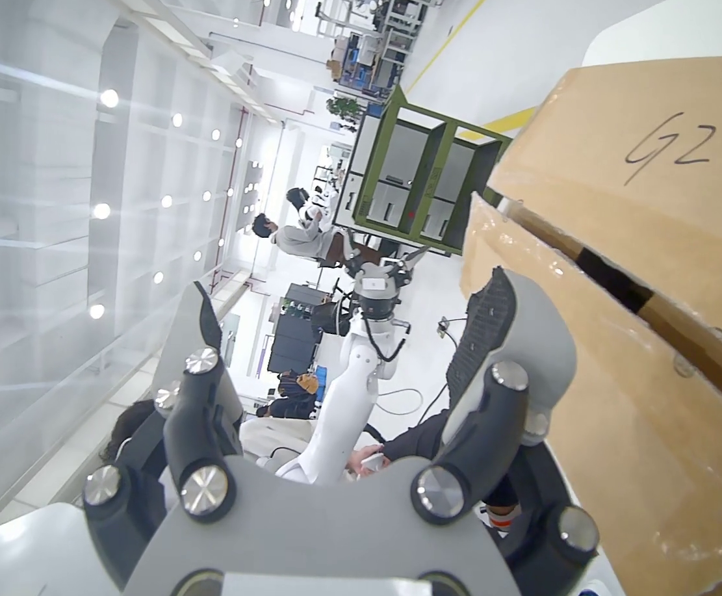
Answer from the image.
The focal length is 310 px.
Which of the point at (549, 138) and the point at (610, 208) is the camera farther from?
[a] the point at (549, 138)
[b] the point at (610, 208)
a
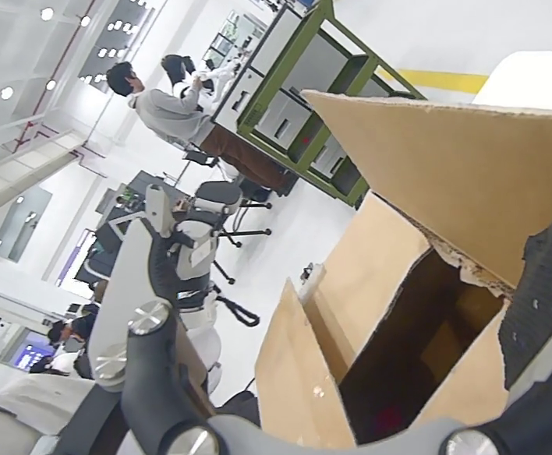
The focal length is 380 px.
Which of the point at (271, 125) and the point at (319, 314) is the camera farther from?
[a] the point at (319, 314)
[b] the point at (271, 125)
b
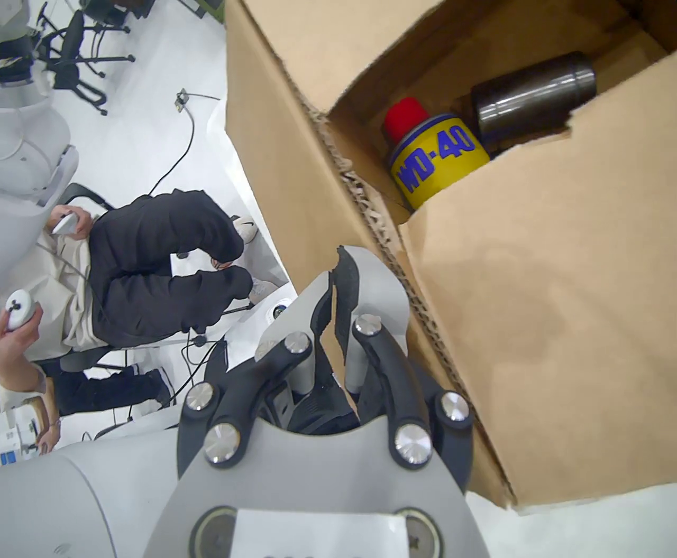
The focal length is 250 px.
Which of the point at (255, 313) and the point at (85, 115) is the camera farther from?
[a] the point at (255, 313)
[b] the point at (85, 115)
b
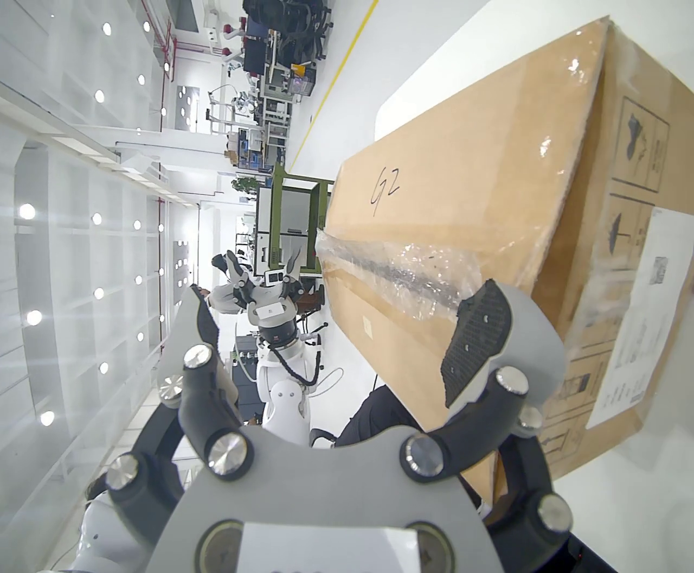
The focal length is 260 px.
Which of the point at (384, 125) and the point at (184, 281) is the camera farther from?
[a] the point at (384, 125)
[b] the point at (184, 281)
b
